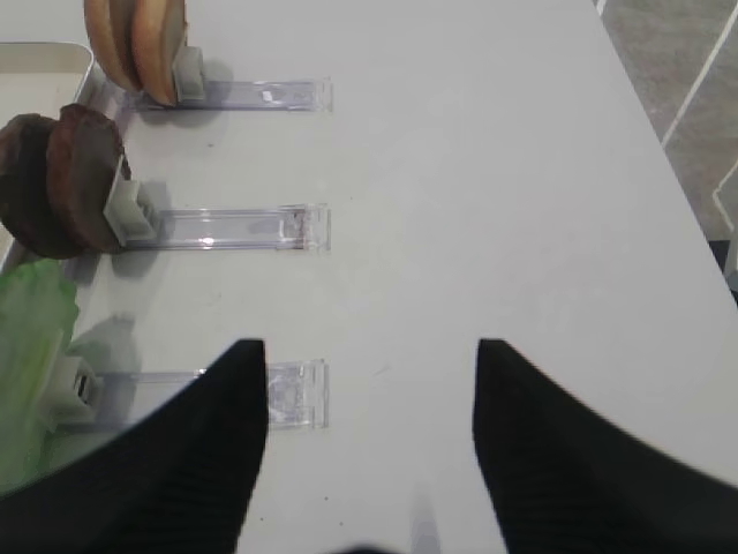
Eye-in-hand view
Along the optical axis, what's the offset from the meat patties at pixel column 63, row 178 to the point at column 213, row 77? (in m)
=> Roughly 0.176m
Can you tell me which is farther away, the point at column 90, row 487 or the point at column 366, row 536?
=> The point at column 366, row 536
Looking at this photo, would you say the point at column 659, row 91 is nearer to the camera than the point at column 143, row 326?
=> No
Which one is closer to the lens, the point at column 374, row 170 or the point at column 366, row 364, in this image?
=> The point at column 366, row 364
